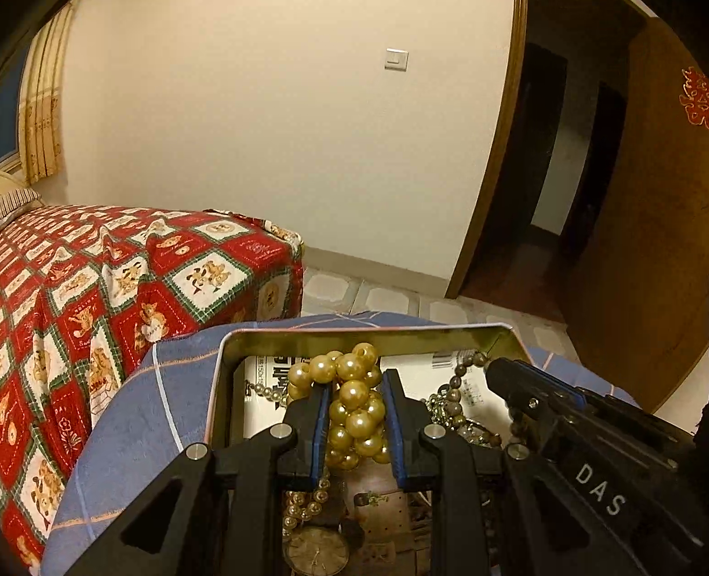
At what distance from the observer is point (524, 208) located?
241.9cm

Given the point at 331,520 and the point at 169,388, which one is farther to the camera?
the point at 169,388

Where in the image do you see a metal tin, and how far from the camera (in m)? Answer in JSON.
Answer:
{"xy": [351, 334], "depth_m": 0.164}

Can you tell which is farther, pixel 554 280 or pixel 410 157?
pixel 554 280

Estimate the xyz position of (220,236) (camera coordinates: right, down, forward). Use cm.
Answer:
(-19.2, -7.6, 36.7)

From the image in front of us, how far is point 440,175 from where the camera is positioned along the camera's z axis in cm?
106.3

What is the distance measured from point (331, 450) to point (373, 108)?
1171 millimetres

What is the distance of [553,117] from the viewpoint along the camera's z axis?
180.9 centimetres

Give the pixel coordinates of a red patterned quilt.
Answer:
(101,282)

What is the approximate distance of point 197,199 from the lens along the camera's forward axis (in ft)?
4.396

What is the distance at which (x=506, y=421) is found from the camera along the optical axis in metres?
0.165

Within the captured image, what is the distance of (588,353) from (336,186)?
1.478m

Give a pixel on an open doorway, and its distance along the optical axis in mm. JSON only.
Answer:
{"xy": [542, 173], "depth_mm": 2165}

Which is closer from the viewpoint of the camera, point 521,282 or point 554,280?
point 521,282

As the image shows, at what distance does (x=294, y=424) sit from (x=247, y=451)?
0.065 ft

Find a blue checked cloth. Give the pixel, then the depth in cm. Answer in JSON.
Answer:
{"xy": [138, 409], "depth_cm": 13.0}

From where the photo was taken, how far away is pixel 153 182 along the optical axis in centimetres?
131.8

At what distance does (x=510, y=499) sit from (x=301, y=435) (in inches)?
2.45

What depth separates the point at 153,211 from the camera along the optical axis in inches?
18.67

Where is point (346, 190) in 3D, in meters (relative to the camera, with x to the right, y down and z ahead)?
(-0.037, -0.431, 1.186)

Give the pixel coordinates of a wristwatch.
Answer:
(316, 553)

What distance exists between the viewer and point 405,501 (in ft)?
0.404
